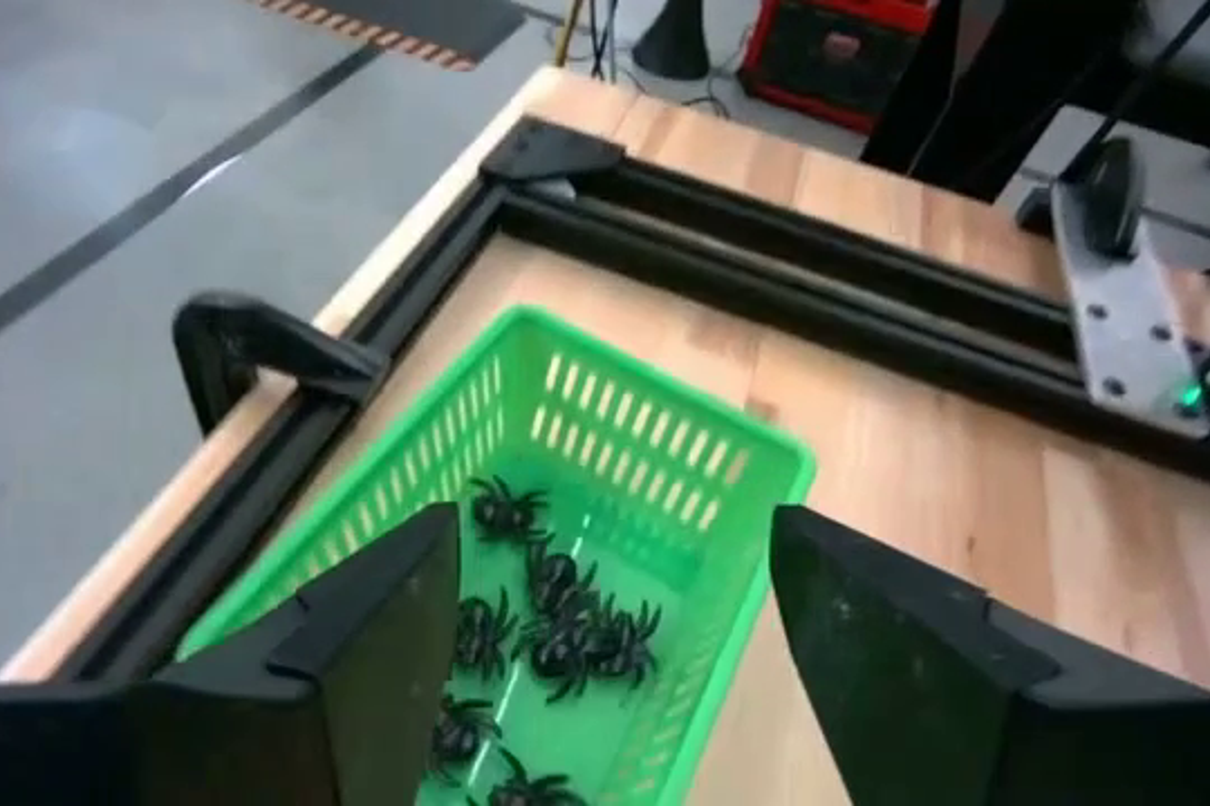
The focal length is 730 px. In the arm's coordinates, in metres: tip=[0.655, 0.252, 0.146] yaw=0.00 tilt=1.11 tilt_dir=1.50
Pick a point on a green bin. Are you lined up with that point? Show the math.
Green bin: pixel (568, 560)
Going straight down, the gripper lands at: (532, 793)
Offset right in the picture ≈ 0.010 m
Offset up in the picture ≈ 0.070 m
Picture right, in the arm's axes = (cos(yaw), sin(yaw)) = (cos(0.00), sin(0.00)) = (1.000, 0.000)
Picture up, in the arm's axes = (-sin(yaw), cos(yaw)) = (0.000, 1.000)
Move = offset right × picture right + offset up × picture up = 0.010 × (1.000, 0.000) + 0.070 × (0.000, 1.000) = (0.010, 0.070) m
New position = tip + move = (0.655, 0.252) + (0.010, 0.070) = (0.665, 0.322) m
Distance to move = √(0.010² + 0.070²) = 0.071 m
Lined up (within 0.02 m)? 0.071 ≥ 0.02, so no
